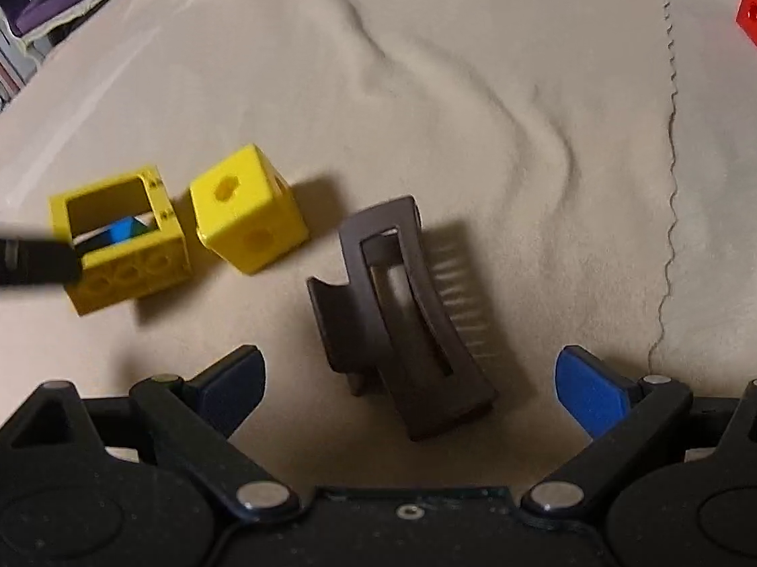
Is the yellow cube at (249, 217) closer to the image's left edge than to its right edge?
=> yes
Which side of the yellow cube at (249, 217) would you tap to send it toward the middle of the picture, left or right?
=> left
